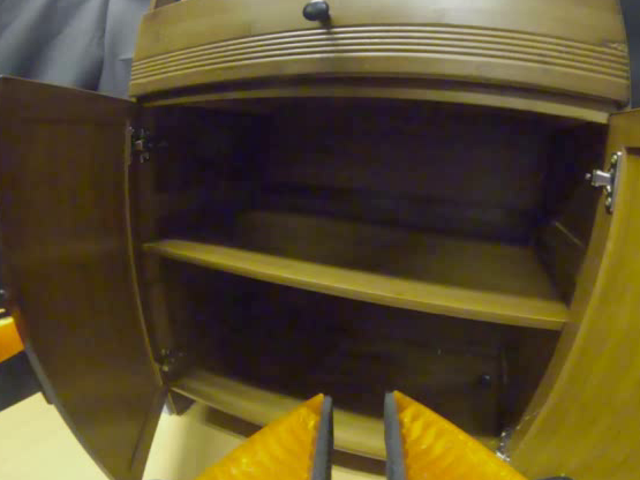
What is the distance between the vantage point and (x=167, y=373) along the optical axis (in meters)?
0.505

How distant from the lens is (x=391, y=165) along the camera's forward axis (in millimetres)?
618

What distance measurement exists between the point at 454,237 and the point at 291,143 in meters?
0.354

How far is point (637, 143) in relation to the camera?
0.587 ft

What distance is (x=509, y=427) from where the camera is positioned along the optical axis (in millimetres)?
395

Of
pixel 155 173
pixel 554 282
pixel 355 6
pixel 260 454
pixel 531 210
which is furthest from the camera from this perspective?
pixel 531 210

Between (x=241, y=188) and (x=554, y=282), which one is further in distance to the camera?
(x=241, y=188)

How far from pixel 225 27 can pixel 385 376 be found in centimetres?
64.9

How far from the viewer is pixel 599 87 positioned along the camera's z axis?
0.681ft

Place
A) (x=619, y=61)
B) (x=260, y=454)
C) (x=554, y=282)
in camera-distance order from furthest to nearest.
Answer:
(x=554, y=282) > (x=619, y=61) > (x=260, y=454)

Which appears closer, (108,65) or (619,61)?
(619,61)

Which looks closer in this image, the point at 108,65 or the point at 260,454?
the point at 260,454

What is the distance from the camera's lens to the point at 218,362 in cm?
60.5

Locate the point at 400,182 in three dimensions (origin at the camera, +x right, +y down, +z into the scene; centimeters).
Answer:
(13.8, -11.3, 62.0)

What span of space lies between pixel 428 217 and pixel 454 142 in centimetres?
15.4

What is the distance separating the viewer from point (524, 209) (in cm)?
54.9

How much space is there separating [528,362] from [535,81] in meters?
0.402

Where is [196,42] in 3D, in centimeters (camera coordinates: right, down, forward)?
(-14.2, -24.6, 33.9)

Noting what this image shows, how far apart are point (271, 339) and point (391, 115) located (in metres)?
0.528

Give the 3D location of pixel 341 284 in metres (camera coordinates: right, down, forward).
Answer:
(0.022, 0.052, 0.378)

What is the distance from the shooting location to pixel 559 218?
0.398m

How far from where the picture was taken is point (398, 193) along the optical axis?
0.626m

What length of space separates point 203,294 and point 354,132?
0.409 meters
